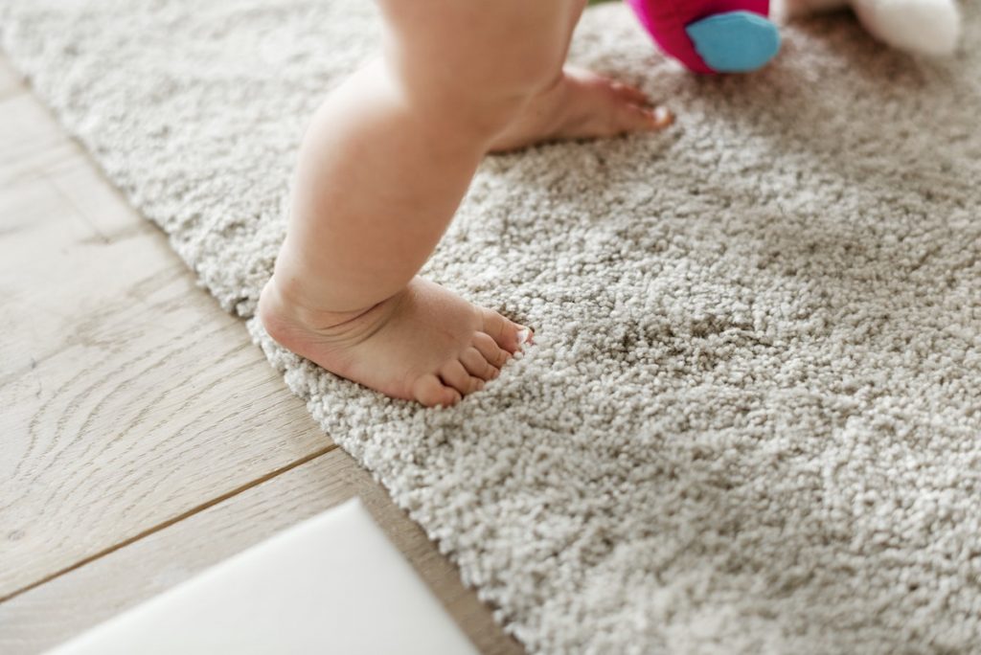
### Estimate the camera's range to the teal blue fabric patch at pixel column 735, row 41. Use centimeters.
approx. 66.8 centimeters

